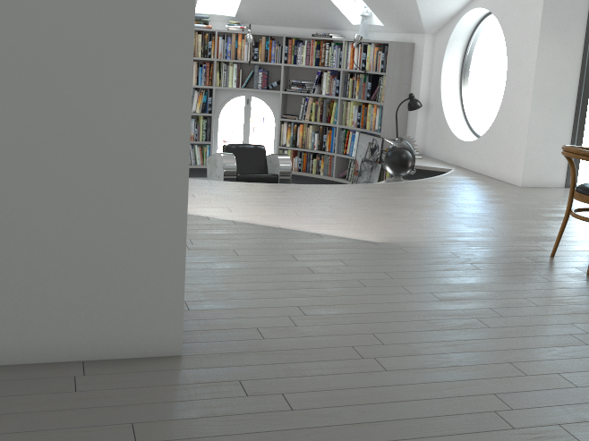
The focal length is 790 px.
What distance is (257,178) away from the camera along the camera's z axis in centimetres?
907

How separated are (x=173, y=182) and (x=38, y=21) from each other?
0.71 metres

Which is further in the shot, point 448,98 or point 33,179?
point 448,98

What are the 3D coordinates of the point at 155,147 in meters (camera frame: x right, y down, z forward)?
(-0.50, -0.26, 2.87)

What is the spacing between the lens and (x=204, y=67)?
10965 millimetres

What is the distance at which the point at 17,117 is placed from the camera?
8.92 feet

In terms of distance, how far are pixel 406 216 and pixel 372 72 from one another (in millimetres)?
4558

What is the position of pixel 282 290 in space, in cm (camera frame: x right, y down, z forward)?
(-6, 35, 397)

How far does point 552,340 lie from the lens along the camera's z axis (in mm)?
3485

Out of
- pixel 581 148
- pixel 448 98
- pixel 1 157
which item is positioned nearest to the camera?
pixel 1 157

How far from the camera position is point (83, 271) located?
2.90 metres

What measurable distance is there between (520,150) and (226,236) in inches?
157

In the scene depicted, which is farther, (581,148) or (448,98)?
(448,98)

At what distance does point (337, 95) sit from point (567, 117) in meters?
3.73

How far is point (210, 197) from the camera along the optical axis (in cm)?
623

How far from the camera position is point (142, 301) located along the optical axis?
298cm

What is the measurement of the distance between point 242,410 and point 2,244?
1013mm

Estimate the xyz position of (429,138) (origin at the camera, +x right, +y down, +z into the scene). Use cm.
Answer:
(167, -102, 977)

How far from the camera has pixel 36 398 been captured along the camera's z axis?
2.65 metres

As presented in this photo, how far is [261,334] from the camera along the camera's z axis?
3.34 m

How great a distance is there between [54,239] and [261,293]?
1.29 metres

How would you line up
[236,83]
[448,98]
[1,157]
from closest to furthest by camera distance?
[1,157]
[448,98]
[236,83]

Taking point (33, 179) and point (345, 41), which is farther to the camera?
point (345, 41)
